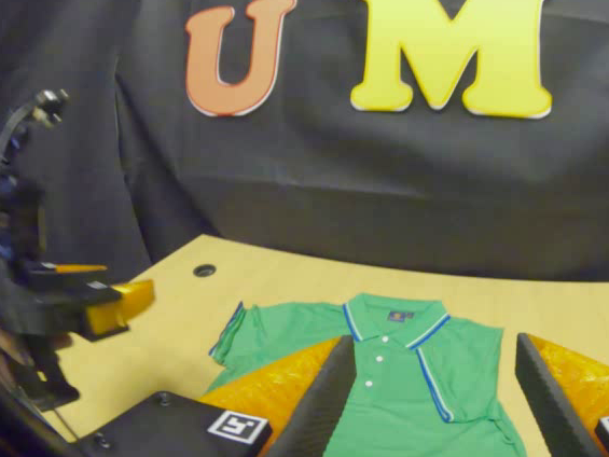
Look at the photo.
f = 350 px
Say which is nearer to the lens: the spot at (478, 402) or the spot at (386, 50).
The spot at (478, 402)
Please report the distance between the lens and the spot at (582, 219).
0.459 m
Compare the depth of the spot at (233, 178) and the spot at (456, 65); which is closer to the camera?
The spot at (456, 65)
please estimate depth for the spot at (171, 95)
0.767 m
Straight-line distance, the spot at (582, 219) to the spot at (456, 65)?
0.383 m
